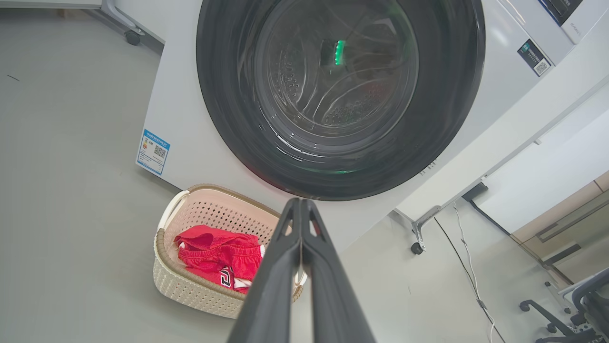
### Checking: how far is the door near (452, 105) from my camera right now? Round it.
37 centimeters

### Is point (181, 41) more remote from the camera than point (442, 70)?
yes

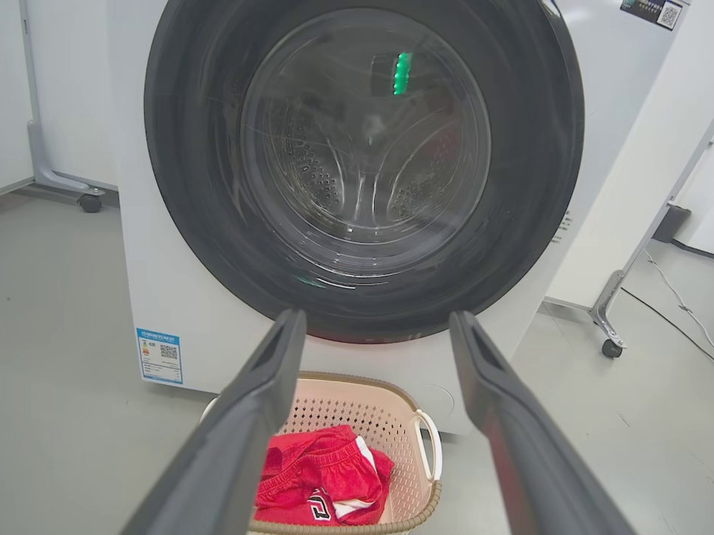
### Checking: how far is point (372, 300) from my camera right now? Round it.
49 centimeters

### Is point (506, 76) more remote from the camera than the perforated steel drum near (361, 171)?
no

